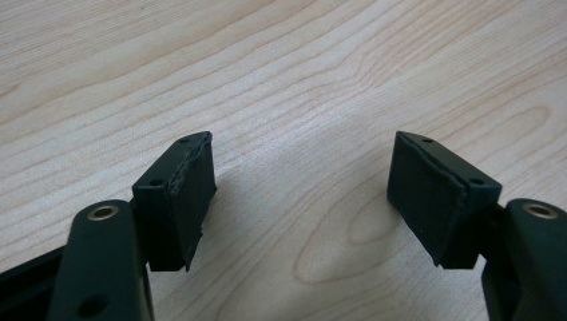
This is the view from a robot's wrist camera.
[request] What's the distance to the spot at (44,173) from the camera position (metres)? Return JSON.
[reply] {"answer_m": 0.107}
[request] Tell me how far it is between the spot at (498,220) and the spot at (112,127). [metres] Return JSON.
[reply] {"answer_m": 0.130}
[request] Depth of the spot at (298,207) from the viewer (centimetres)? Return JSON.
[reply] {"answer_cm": 10.3}
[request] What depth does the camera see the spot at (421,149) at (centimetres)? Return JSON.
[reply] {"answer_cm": 7.9}
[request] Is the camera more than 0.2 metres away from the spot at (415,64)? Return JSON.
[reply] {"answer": false}
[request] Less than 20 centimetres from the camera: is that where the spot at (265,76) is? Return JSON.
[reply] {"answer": true}
